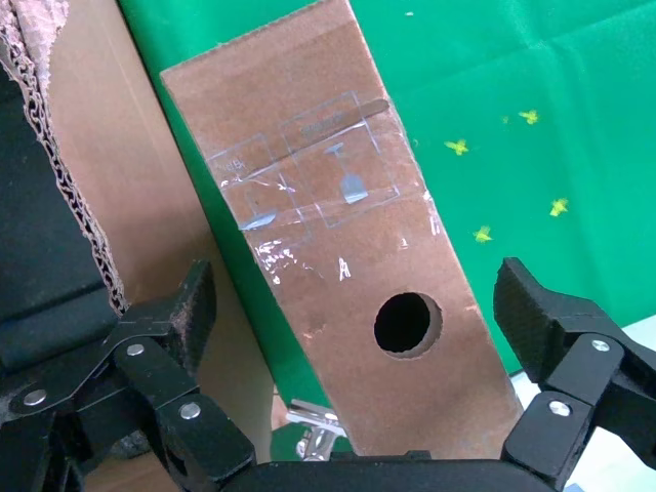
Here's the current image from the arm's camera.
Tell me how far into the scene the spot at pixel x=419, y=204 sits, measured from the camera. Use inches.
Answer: The depth is 5.2 inches.
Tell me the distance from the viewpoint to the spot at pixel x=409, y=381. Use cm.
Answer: Depth: 14.2 centimetres.
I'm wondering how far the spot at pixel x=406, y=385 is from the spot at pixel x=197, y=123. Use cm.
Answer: Roughly 10.2 centimetres in a straight line.
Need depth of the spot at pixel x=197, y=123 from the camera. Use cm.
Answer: About 12.6 centimetres.
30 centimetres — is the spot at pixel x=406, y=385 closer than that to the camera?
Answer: Yes.
